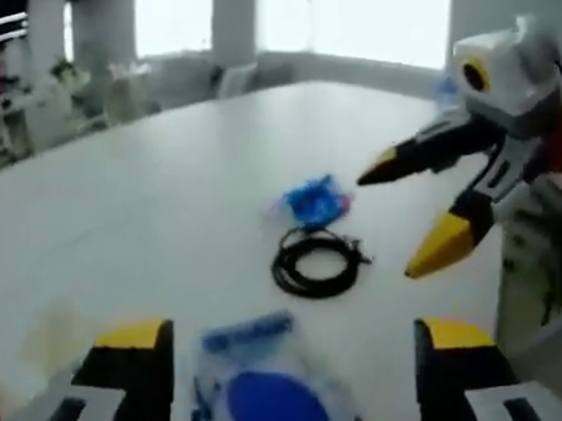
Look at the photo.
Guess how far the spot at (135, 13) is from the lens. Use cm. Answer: 348.1
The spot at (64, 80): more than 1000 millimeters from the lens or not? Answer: Yes.
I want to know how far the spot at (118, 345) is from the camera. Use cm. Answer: 8.3
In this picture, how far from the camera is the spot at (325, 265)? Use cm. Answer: 39.5
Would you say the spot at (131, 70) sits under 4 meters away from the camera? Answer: Yes.
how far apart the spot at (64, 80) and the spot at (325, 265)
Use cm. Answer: 327.5
